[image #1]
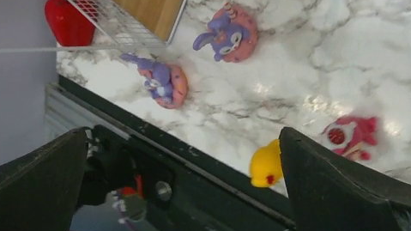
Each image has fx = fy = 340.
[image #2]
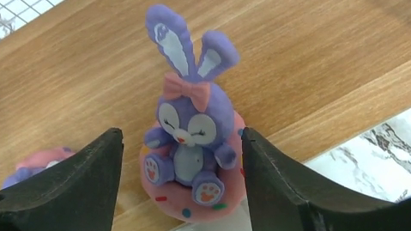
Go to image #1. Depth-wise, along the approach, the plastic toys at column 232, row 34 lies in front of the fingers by 184 millimeters.
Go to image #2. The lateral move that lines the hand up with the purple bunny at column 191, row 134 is 5 millimeters right.
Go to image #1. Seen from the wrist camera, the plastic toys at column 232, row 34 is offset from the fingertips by 45 millimeters right.
